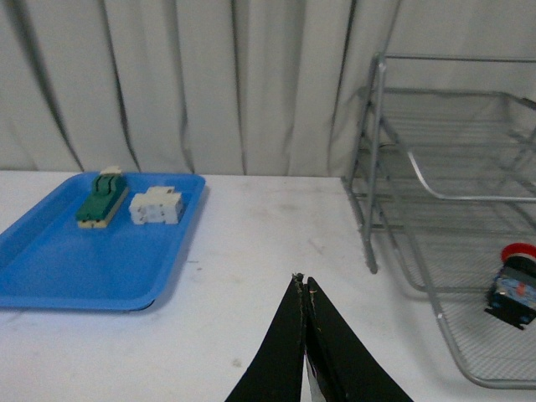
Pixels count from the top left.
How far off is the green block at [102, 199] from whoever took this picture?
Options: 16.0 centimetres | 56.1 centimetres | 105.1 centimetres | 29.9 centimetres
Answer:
56.1 centimetres
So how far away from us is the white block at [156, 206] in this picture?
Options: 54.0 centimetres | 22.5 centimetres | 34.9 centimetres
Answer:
54.0 centimetres
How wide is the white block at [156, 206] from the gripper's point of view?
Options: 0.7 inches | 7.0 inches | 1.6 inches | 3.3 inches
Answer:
3.3 inches
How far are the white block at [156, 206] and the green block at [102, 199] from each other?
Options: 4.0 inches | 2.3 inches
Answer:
4.0 inches
